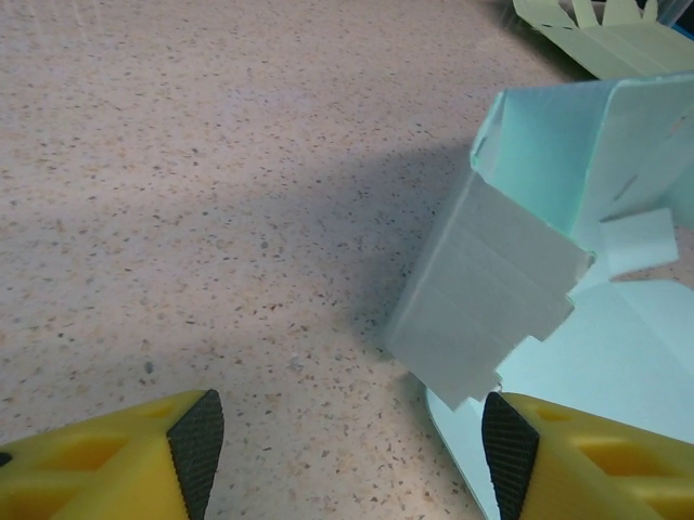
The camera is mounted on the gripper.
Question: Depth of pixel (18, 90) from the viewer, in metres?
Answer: About 0.264 m

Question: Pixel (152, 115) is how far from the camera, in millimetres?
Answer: About 276 mm

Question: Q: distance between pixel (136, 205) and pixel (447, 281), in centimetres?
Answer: About 17.8 cm

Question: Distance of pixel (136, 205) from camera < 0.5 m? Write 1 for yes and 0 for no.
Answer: 1

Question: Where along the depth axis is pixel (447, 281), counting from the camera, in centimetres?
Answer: About 14.3 cm

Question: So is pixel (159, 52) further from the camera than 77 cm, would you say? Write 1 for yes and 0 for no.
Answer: 0

